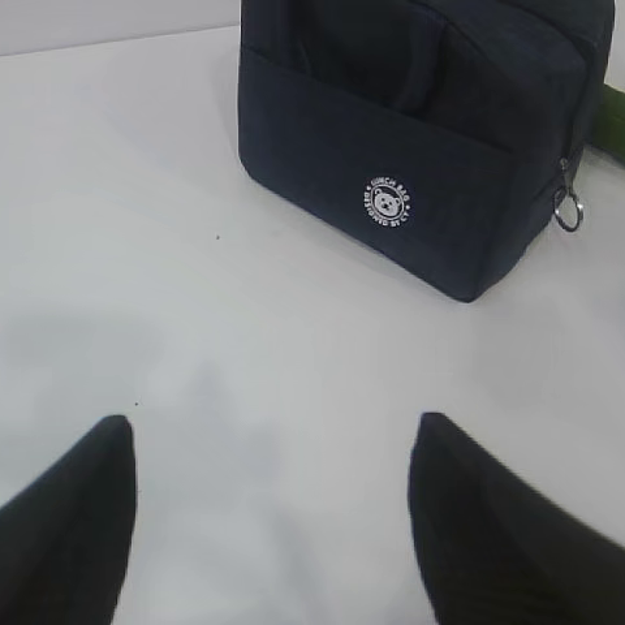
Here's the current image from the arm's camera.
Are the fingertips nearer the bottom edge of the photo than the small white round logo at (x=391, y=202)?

Yes.

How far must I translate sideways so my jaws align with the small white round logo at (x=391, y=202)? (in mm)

Right: 80 millimeters.

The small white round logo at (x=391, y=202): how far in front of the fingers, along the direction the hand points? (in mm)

Approximately 302 millimeters.

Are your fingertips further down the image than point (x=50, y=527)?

No.

